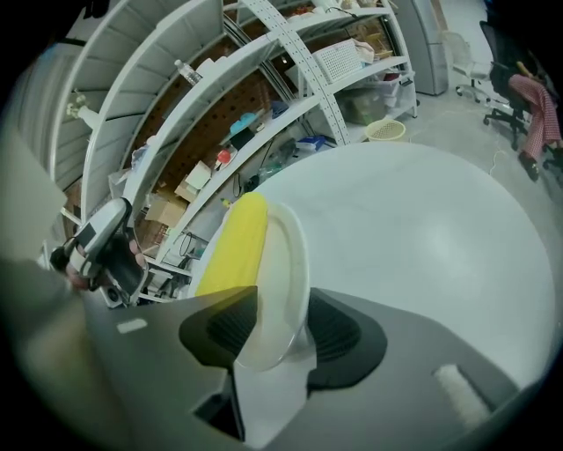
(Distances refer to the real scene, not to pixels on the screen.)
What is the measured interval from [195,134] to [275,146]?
76.7 centimetres

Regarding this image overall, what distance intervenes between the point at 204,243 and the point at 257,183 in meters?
0.752

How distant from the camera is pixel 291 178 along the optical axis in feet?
0.641

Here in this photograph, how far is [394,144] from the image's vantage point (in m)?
0.114

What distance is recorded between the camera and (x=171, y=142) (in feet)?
2.558

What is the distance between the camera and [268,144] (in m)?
1.236

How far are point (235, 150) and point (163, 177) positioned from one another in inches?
40.88

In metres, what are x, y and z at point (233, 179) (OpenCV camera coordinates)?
(-0.553, -0.494, 1.393)

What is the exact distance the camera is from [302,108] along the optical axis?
0.604 metres

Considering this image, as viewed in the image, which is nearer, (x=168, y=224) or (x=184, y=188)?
(x=184, y=188)

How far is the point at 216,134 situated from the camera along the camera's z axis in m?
1.041

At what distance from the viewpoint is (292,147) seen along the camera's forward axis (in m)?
1.128

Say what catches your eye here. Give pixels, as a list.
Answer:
- corn (233,247)
- plate (287,274)

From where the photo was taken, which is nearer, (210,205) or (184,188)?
(184,188)

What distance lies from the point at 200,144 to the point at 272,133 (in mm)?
867

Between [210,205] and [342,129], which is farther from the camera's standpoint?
[210,205]

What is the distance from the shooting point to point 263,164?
118.9cm

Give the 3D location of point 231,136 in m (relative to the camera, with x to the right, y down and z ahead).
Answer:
(-0.314, -0.529, 0.700)
